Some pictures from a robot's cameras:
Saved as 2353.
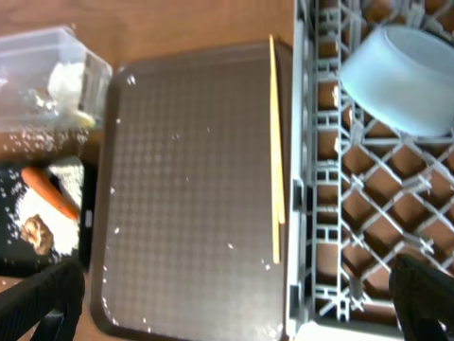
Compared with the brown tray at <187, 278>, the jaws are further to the right in the image.
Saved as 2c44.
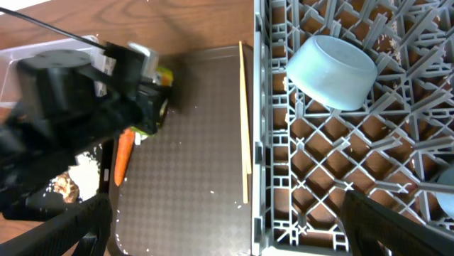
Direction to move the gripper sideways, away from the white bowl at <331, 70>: left.
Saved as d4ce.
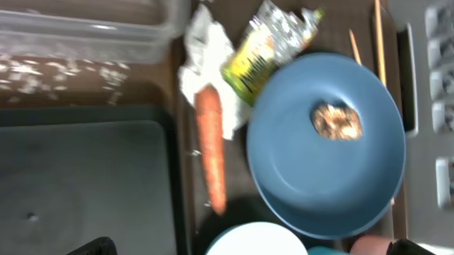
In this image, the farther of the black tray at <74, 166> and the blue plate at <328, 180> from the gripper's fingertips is the blue plate.
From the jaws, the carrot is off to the left as seen in the photo.
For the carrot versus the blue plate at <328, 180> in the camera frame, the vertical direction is up.
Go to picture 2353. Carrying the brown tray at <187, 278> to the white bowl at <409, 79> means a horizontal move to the right in the frame.
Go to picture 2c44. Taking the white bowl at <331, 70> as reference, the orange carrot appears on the left side in the photo.
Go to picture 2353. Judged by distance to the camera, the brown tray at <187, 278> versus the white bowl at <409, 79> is farther.
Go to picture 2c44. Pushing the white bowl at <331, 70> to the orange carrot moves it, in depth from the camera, farther
